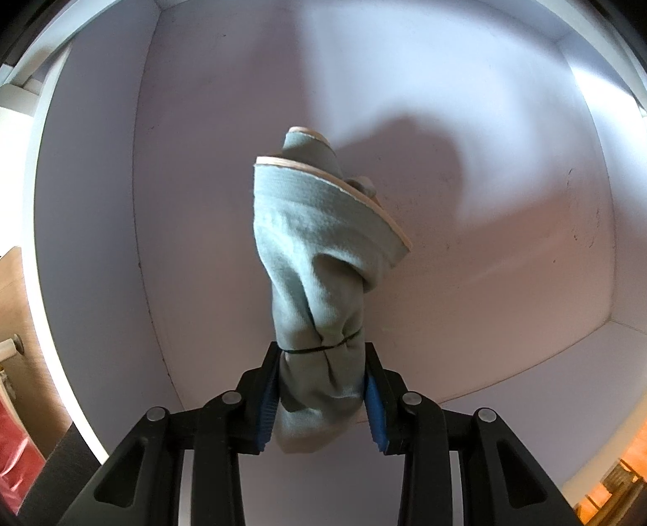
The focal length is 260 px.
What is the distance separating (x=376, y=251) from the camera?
3.10 inches

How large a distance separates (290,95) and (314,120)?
0.023 metres

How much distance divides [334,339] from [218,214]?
0.097 metres

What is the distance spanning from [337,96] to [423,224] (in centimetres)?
8.7

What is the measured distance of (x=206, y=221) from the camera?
0.134 m

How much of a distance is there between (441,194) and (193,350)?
0.176 metres

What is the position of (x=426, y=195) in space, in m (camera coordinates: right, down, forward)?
(0.056, -0.037, 0.128)

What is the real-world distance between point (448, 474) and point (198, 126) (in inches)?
7.50

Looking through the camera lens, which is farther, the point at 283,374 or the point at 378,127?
the point at 378,127

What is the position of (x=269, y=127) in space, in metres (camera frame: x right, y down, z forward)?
(-0.030, -0.077, 0.127)

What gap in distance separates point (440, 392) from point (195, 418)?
14.7 cm

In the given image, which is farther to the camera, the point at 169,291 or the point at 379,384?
the point at 169,291

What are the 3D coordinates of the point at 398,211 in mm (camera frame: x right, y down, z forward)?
(40, -28, 129)

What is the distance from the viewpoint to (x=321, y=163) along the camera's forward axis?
7.5cm

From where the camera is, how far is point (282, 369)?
8.5cm

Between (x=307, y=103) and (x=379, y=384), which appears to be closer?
(x=379, y=384)

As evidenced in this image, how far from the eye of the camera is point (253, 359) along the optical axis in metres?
0.141

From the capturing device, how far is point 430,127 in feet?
0.404

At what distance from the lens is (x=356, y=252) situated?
7.6 centimetres

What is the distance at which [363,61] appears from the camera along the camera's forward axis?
118mm

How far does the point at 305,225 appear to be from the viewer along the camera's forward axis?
0.237ft
